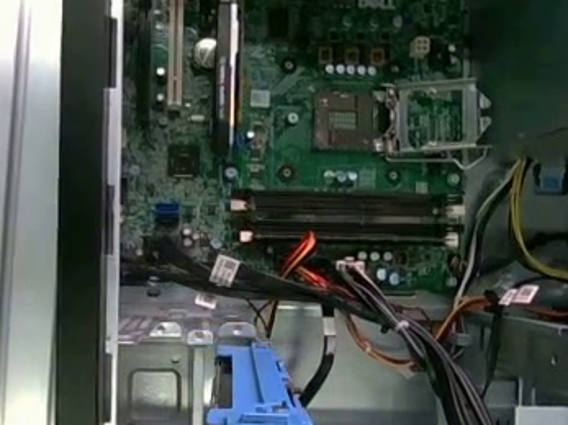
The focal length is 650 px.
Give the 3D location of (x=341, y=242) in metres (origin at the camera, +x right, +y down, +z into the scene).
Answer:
(0.038, 0.021, 0.450)

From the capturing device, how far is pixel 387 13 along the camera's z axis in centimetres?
47.1

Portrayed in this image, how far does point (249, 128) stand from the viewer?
453 mm

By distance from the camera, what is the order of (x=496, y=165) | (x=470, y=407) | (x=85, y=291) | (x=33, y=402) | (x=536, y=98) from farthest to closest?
(x=496, y=165) → (x=33, y=402) → (x=536, y=98) → (x=470, y=407) → (x=85, y=291)

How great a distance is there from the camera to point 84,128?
0.28 m

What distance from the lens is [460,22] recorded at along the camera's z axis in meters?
0.48

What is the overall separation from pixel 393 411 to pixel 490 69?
24.6cm

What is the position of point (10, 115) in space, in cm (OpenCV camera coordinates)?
(-19.2, -6.9, 44.5)

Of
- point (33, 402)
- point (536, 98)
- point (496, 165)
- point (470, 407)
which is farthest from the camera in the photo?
point (496, 165)

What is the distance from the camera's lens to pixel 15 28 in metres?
0.45

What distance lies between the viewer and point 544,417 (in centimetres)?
31.9

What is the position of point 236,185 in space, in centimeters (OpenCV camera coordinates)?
(-3.3, -1.8, 44.9)

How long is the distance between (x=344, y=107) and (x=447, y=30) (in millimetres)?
92

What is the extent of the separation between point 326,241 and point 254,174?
67mm

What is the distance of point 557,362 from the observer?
0.35 metres

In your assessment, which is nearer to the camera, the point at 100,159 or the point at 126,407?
the point at 100,159

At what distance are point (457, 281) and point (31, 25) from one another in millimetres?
349

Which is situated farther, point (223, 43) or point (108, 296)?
point (223, 43)

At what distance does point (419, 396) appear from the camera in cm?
47.6

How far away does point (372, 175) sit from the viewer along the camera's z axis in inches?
18.24

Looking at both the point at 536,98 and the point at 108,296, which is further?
the point at 536,98

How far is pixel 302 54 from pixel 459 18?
11.4cm

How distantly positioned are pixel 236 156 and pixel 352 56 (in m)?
0.10
